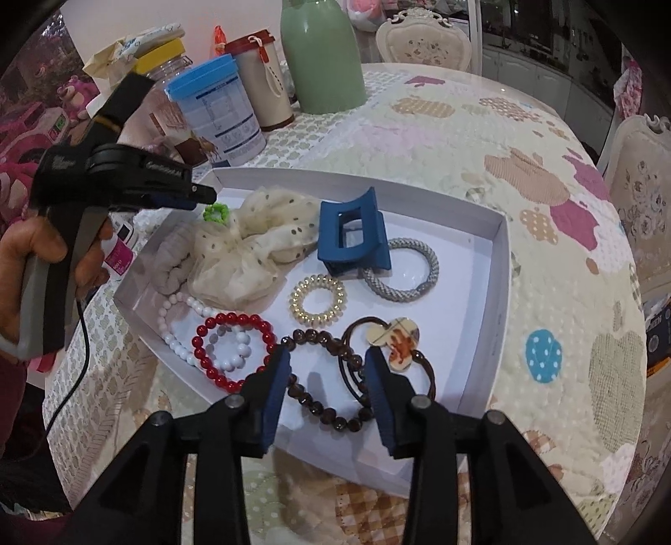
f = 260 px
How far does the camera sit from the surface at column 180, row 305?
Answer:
22.2 cm
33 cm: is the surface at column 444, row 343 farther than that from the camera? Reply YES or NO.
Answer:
NO
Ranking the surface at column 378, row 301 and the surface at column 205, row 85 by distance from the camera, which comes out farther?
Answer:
the surface at column 205, row 85
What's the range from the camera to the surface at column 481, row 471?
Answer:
4.9 cm
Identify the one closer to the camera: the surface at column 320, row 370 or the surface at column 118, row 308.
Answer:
the surface at column 320, row 370
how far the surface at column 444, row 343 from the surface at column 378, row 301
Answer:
5.6 cm
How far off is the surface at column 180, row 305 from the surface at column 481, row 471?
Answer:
25.5 cm
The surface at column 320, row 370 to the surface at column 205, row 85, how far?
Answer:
35.0 cm
